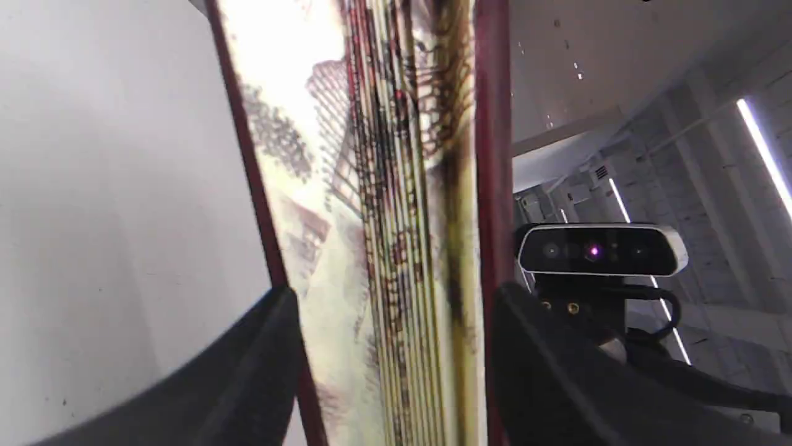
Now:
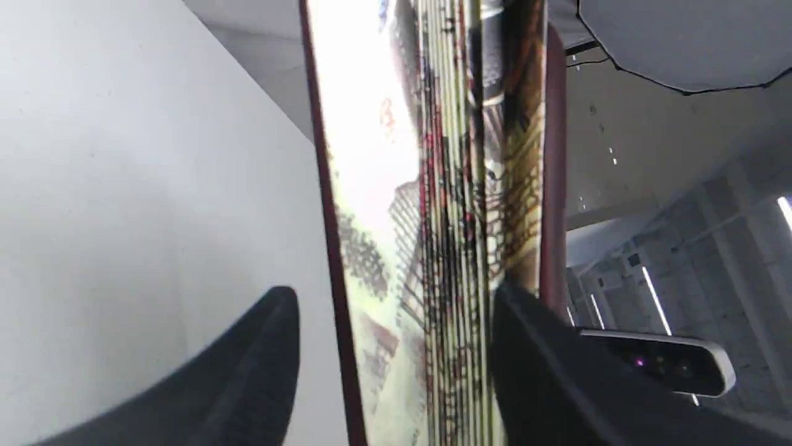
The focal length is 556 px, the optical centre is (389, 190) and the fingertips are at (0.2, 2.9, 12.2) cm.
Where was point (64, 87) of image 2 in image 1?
out of view
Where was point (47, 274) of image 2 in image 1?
out of view
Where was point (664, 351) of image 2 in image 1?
[621, 238]
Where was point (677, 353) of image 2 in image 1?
[632, 238]
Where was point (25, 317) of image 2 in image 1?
out of view
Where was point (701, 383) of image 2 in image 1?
[654, 263]
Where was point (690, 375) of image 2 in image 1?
[644, 258]
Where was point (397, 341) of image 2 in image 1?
[328, 226]
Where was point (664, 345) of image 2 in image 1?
[621, 232]
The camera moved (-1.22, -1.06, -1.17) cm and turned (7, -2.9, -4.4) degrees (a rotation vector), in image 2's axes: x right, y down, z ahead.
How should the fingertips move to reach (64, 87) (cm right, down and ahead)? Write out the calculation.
Same point in image 1: out of view, so can't triangulate
Depth ≈ 24.7 cm
Right of the camera ≈ -14.3 cm
Down from the camera ≈ -4.5 cm
From the fingertips = (right, down, depth) − fingertips = (-14.3, -4.5, 24.7) − (0.2, 2.9, 12.2) = (-14.5, -7.4, 12.5) cm
Would the fingertips close on that exact spot? no
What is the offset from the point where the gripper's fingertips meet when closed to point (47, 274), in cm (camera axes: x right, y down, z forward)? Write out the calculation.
Same point in image 1: out of view, so can't triangulate
Depth ≈ 20.6 cm
Right of the camera ≈ -12.5 cm
Down from the camera ≈ 3.1 cm
From the fingertips = (right, down, depth) − fingertips = (-12.5, 3.1, 20.6) − (0.2, 2.9, 12.2) = (-12.7, 0.2, 8.4) cm
Would the fingertips close on that exact spot? no
